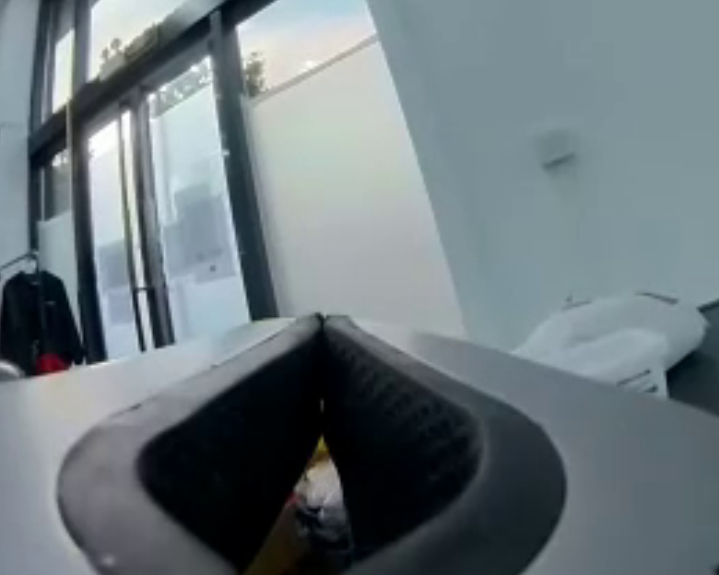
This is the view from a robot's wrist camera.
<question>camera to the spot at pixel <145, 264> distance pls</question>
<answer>2271 millimeters</answer>
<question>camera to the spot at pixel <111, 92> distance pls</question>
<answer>2254 millimeters</answer>
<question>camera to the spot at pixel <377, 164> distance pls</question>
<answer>1601 millimeters</answer>
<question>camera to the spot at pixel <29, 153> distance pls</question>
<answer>2979 millimeters</answer>
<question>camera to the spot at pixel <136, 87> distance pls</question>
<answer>2159 millimeters</answer>
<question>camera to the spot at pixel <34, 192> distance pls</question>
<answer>3039 millimeters</answer>
